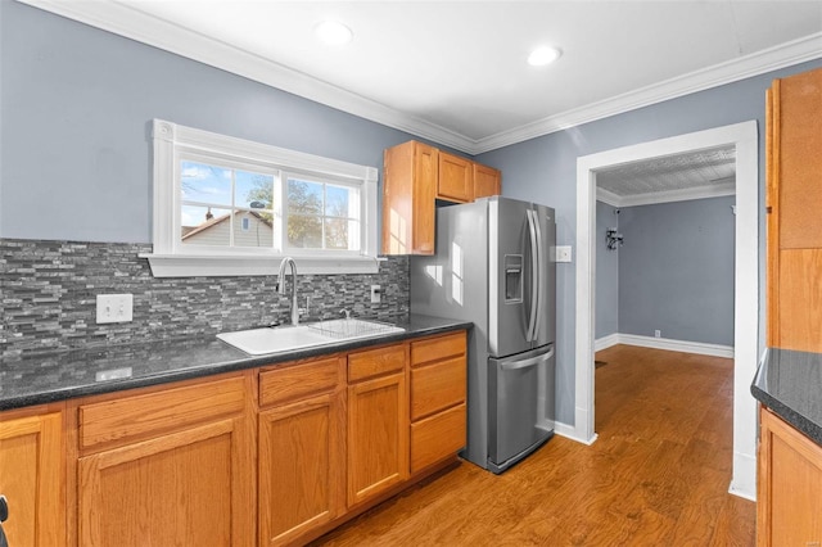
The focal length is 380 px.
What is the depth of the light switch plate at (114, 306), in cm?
168.5
